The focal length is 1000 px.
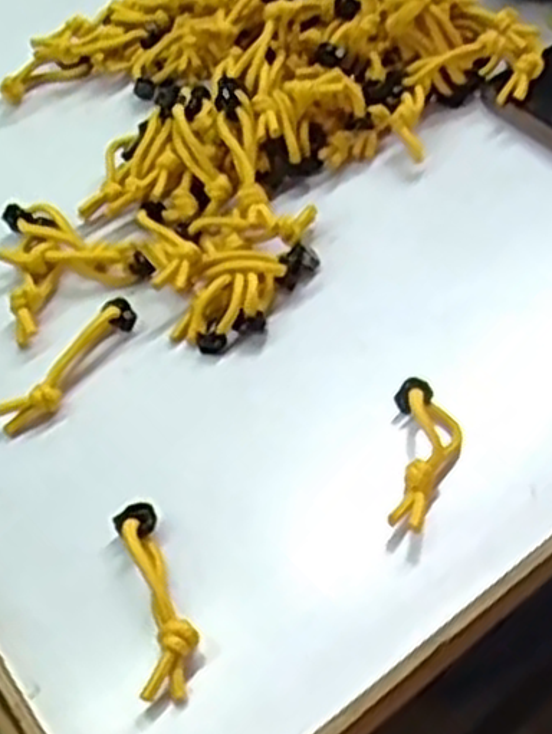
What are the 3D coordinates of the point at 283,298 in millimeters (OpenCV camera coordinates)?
(3, -26, 379)

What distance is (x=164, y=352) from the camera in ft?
1.199

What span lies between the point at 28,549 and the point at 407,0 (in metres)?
0.280

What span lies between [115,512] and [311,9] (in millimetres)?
258

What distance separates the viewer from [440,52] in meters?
0.443

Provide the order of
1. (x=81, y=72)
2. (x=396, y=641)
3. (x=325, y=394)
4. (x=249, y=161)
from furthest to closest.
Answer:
(x=81, y=72), (x=249, y=161), (x=325, y=394), (x=396, y=641)

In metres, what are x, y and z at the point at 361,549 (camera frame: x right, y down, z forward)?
(0.027, 0.056, 0.314)

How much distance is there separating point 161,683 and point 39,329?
0.147m

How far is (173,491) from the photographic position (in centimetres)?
32.7

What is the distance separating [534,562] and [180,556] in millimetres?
108

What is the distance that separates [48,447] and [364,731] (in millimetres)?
139

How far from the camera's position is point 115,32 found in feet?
1.537

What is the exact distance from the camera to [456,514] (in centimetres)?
32.3

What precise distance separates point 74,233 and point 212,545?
0.497ft

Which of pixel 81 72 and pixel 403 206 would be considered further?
pixel 81 72

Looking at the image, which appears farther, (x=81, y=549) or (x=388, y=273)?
(x=388, y=273)

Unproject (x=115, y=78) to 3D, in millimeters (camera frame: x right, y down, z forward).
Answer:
(-78, -140, 476)

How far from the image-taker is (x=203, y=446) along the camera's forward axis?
33.9 cm

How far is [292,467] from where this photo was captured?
13.28 inches

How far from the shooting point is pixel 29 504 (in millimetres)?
328

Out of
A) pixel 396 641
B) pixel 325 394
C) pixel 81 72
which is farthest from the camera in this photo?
pixel 81 72

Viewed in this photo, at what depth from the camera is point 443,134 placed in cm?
44.0

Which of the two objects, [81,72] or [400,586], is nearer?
[400,586]
